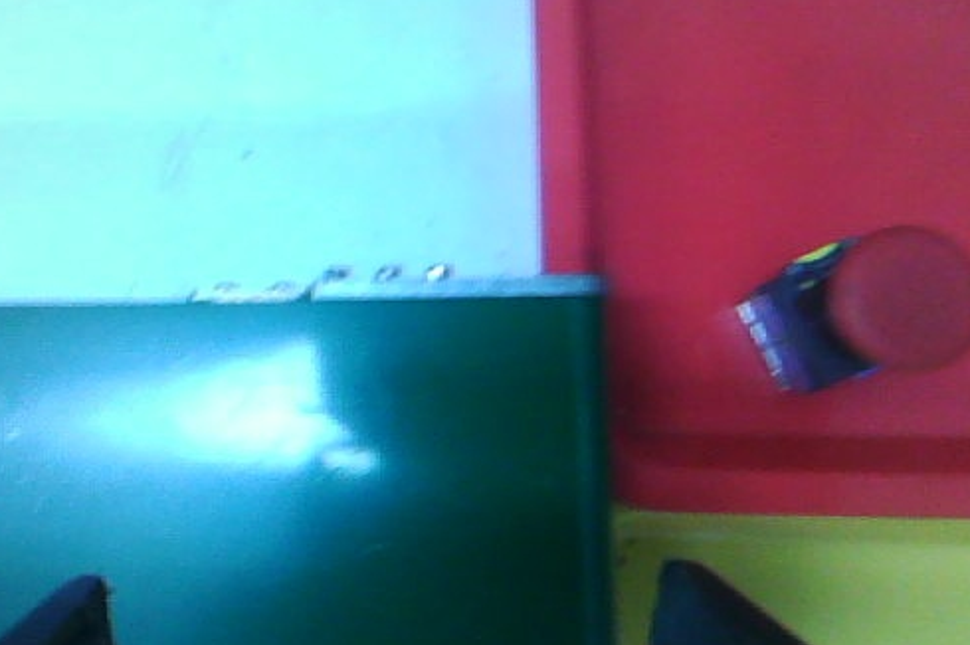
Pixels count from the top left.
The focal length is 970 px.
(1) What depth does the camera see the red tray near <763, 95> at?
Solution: Approx. 33.0 cm
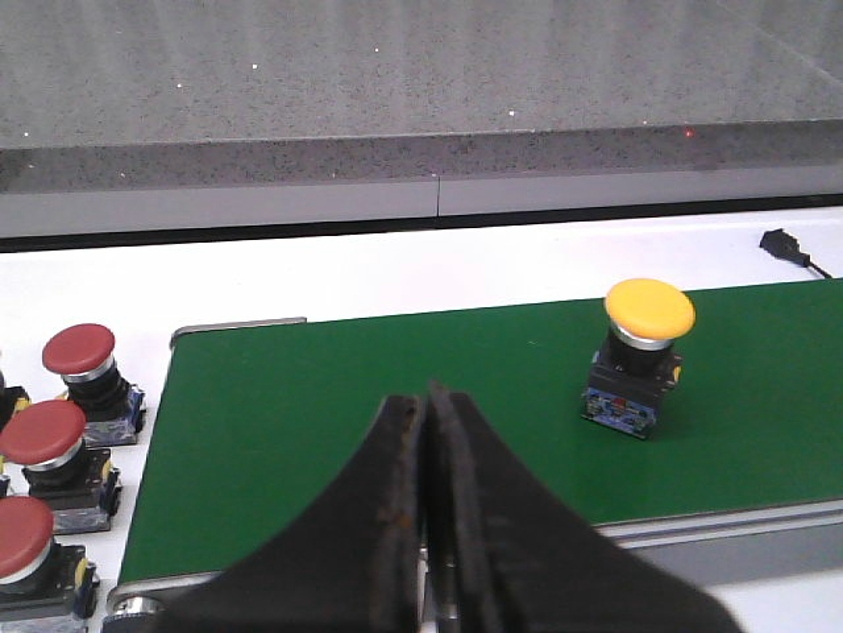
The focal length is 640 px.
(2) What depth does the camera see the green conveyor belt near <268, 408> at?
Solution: Approx. 34.0 cm
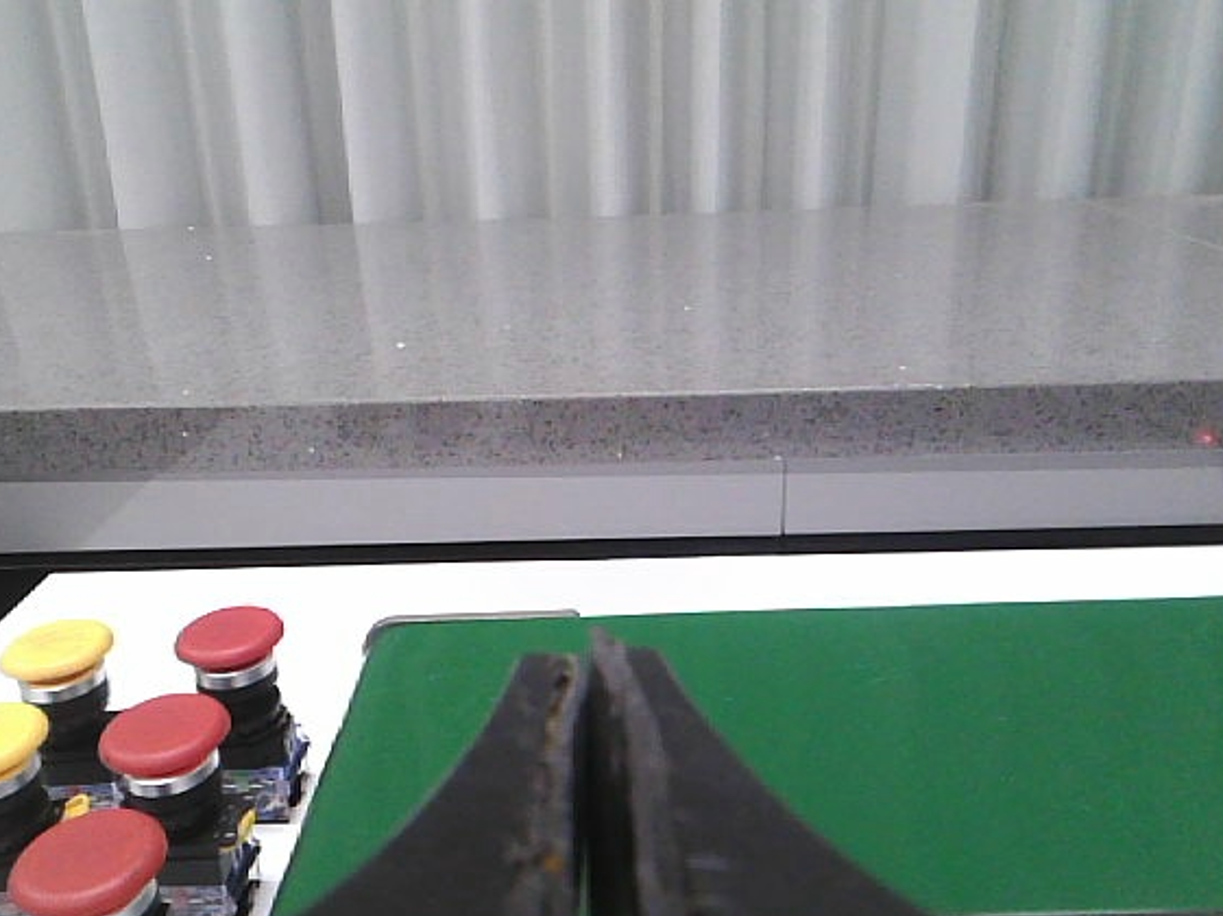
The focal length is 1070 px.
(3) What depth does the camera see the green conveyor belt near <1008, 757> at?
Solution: Approx. 31.3 cm
